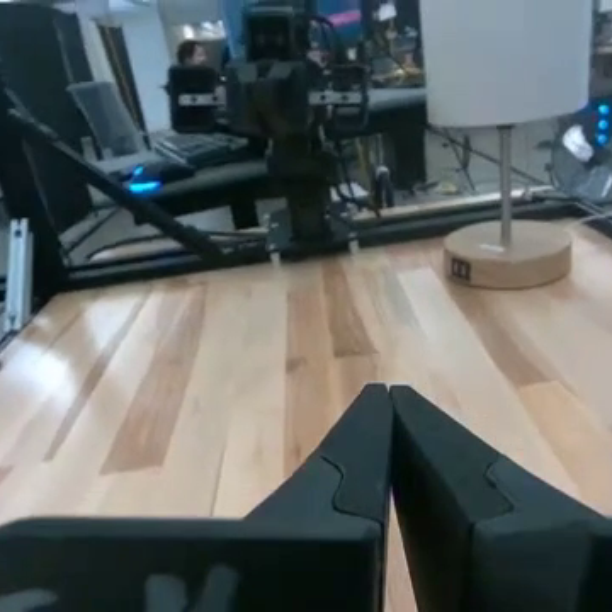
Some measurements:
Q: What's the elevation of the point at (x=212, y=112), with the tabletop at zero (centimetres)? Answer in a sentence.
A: Measured up from the tabletop, the point at (x=212, y=112) is at 21.0 centimeters.
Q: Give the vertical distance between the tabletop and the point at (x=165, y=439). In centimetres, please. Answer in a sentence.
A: Relative to the tabletop, the height of the point at (x=165, y=439) is 0.0 centimeters.
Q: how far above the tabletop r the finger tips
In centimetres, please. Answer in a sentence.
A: The tool tip's height over the tabletop is 18.7 centimeters.
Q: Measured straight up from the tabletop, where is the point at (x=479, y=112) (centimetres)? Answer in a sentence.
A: Relative to the tabletop, the height of the point at (x=479, y=112) is 18.0 centimeters.
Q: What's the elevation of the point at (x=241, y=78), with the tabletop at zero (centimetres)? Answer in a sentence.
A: Relative to the tabletop, the height of the point at (x=241, y=78) is 23.6 centimeters.
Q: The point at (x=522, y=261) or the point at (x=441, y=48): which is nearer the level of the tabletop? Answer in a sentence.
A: The one that's lower is the point at (x=522, y=261).
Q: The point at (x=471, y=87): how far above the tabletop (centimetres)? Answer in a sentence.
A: Measured up from the tabletop, the point at (x=471, y=87) is at 20.3 centimeters.
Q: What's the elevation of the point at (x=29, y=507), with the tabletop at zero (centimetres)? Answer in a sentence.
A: Relative to the tabletop, the height of the point at (x=29, y=507) is 0.0 centimeters.
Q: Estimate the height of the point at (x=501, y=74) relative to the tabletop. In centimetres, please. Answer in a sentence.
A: Relative to the tabletop, the height of the point at (x=501, y=74) is 21.2 centimeters.
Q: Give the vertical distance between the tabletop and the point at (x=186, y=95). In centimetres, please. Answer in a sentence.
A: The point at (x=186, y=95) is 22.7 centimeters above the tabletop.
